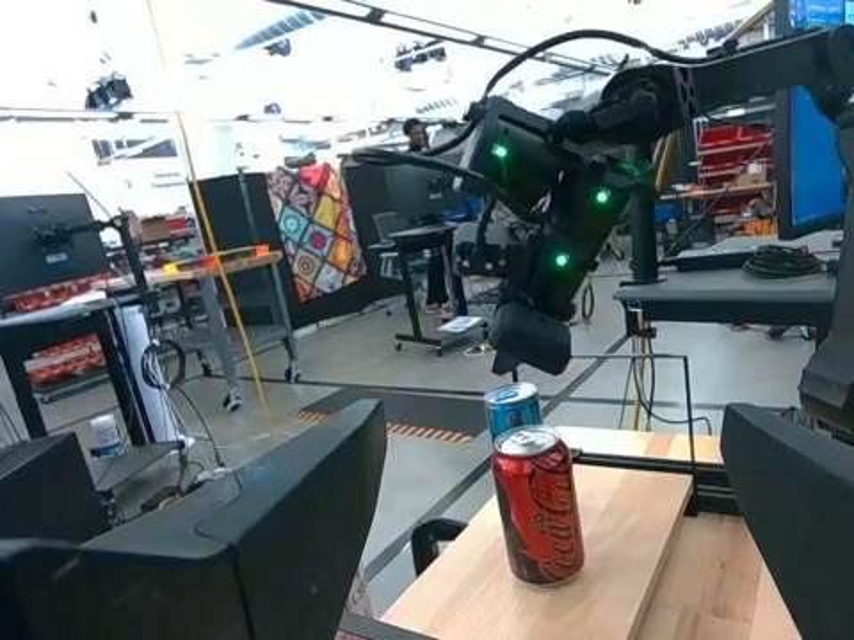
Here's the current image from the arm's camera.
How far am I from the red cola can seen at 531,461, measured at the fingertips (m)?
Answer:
0.353 metres
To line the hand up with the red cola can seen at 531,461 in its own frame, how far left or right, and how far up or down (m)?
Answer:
0.010 metres right / 0.199 metres down
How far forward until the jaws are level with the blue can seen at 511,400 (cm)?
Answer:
38.6 centimetres
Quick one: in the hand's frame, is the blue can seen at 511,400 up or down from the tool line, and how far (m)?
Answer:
0.195 metres down
